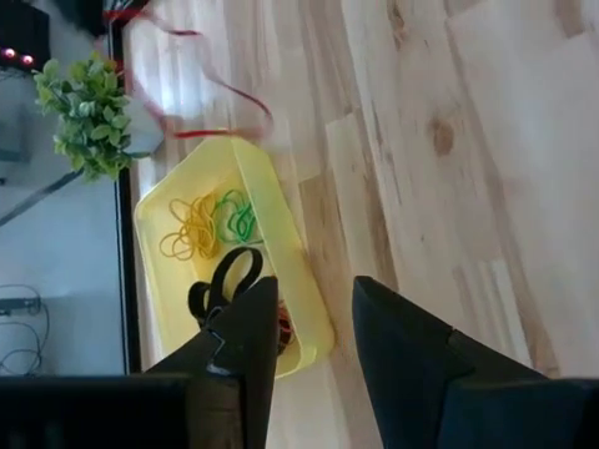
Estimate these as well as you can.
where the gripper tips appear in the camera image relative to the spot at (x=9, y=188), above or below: Below.
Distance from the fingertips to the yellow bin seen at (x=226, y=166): 38.7 cm.
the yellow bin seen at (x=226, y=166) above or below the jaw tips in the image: Above.
